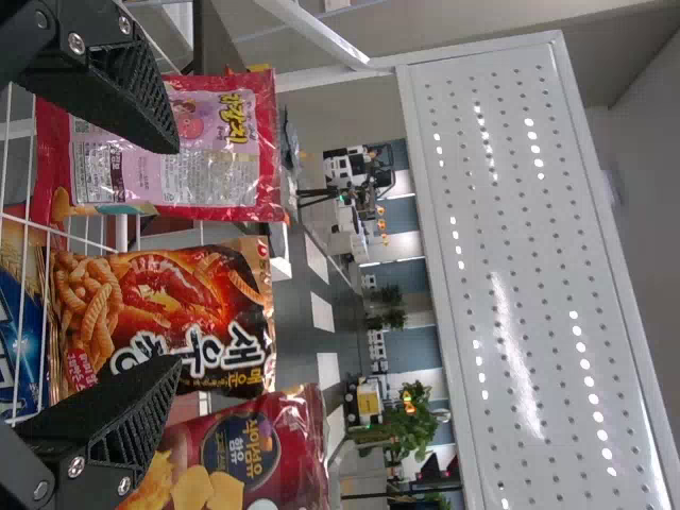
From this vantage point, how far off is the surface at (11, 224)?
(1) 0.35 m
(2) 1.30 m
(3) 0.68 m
(1)
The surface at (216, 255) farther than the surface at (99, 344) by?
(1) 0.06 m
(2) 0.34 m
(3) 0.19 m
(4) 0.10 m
(1)
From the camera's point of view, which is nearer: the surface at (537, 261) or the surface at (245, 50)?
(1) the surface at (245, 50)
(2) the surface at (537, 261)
(2)
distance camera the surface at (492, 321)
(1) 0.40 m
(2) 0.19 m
(1)
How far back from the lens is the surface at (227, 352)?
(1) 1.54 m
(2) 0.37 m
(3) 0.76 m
(2)
